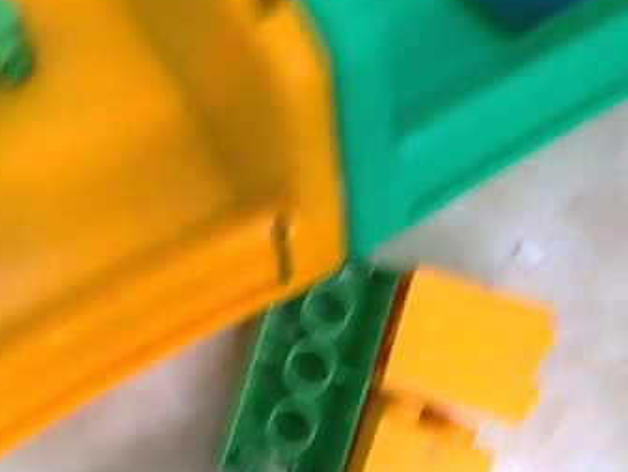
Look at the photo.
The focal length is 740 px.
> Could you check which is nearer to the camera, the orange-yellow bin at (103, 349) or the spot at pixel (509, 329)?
The orange-yellow bin at (103, 349)
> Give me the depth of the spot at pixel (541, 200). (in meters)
0.233 meters
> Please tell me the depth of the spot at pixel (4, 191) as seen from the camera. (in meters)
0.190 meters
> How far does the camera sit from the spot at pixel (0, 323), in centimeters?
18.8 centimeters
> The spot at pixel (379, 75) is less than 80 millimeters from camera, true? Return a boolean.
False
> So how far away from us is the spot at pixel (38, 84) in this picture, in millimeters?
194 millimeters
